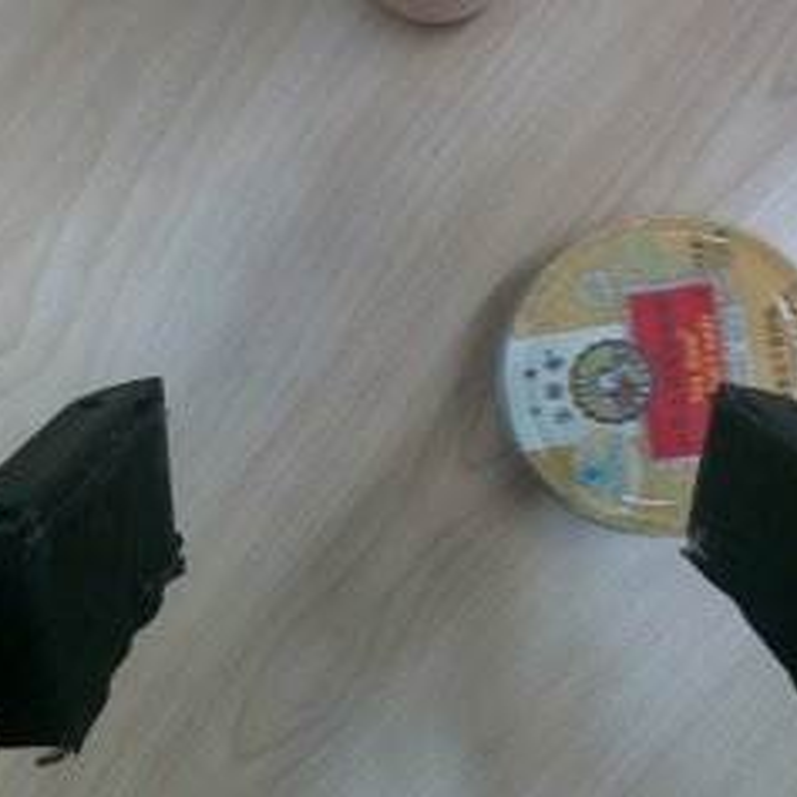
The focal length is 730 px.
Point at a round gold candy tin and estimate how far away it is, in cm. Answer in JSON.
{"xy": [670, 311], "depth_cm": 15.8}
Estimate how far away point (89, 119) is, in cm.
20.2
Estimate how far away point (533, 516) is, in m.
0.184
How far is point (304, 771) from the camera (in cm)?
19.2
